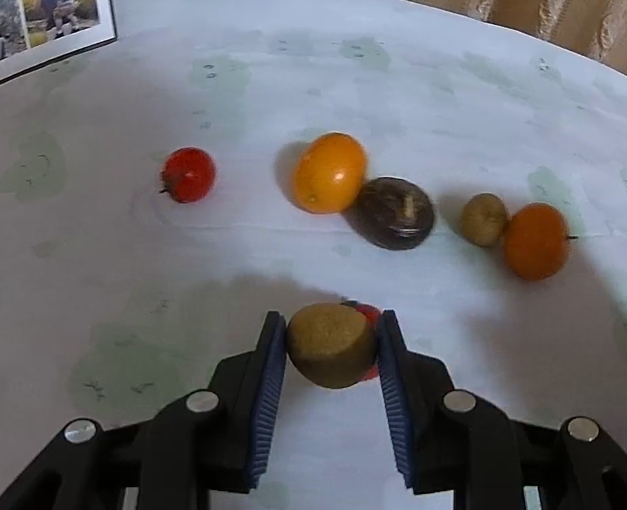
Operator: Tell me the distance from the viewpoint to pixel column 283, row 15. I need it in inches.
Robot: The camera is 13.6 in from pixel column 283, row 15.
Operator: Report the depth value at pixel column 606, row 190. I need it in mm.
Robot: Pixel column 606, row 190 sits about 269 mm away.
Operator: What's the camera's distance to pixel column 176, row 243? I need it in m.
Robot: The camera is 0.186 m from pixel column 176, row 243.
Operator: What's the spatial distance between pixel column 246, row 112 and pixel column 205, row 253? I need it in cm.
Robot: The distance is about 11.6 cm.
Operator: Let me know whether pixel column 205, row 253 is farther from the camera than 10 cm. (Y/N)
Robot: Y
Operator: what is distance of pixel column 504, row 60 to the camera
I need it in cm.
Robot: I'd estimate 38.6 cm.
